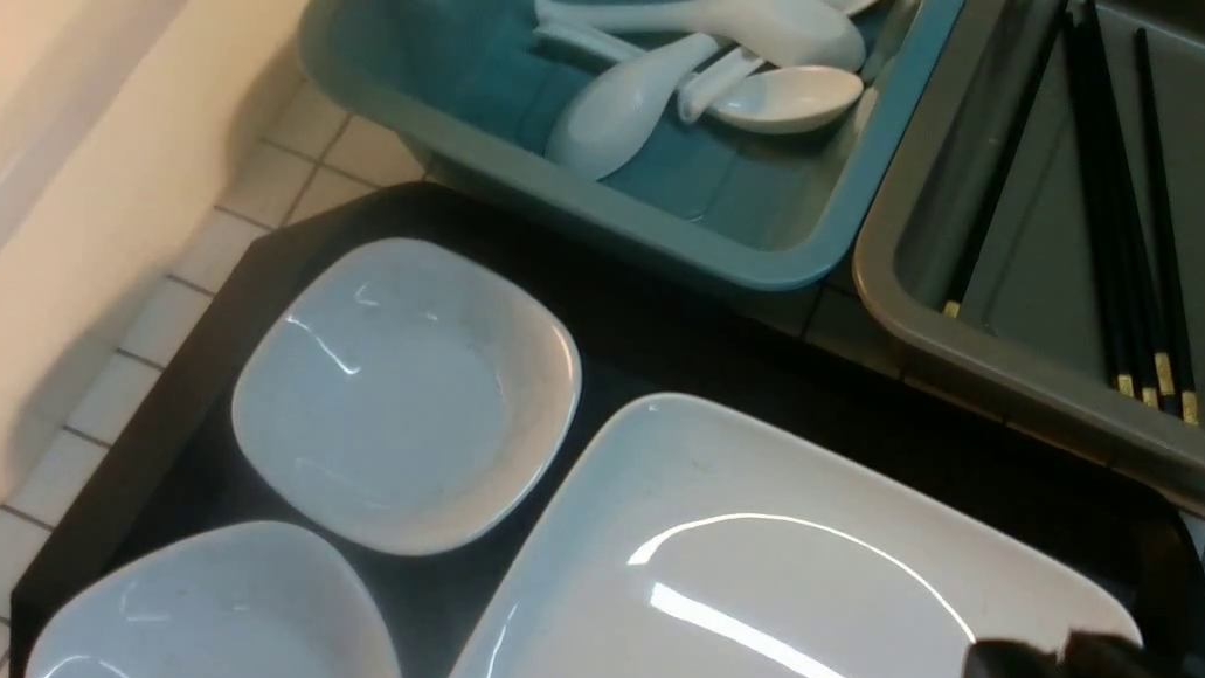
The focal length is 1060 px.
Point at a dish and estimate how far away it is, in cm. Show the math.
Location: (406, 395)
Edges: (316, 521), (499, 276)
Apparent size = sqrt((499 - 316)**2 + (521 - 276)**2) = 306 px
Actual size ~ 12.5 cm
Depth = focal length * actual size / apparent size = 1060 * 12.5 / 306 = 43.3 cm
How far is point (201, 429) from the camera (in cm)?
42.3
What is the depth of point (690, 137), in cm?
50.0
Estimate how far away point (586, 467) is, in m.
0.430
